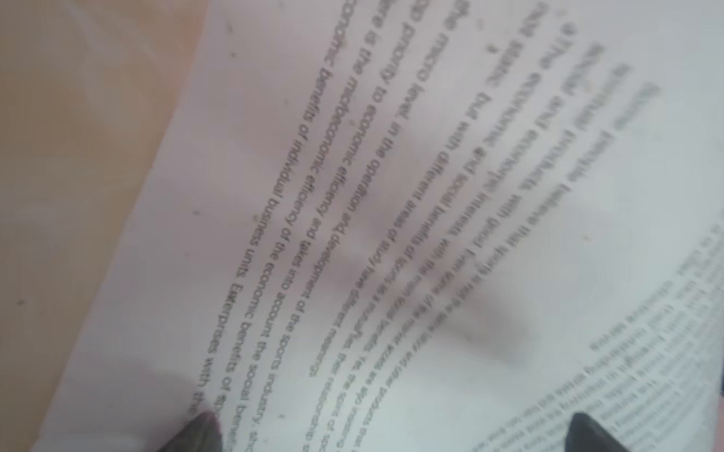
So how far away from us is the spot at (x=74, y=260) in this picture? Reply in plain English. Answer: The distance between the lens and the spot at (x=74, y=260) is 87 millimeters.
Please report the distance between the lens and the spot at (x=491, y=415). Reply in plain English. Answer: The depth of the spot at (x=491, y=415) is 129 millimeters.
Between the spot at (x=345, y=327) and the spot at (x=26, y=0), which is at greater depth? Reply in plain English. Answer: Of the spot at (x=345, y=327) and the spot at (x=26, y=0), the more distant from the viewpoint is the spot at (x=345, y=327).
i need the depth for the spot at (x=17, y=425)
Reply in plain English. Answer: Along the camera's viewing axis, the spot at (x=17, y=425) is 80 millimeters out.
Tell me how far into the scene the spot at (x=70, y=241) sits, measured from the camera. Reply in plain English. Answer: The depth of the spot at (x=70, y=241) is 87 millimeters.
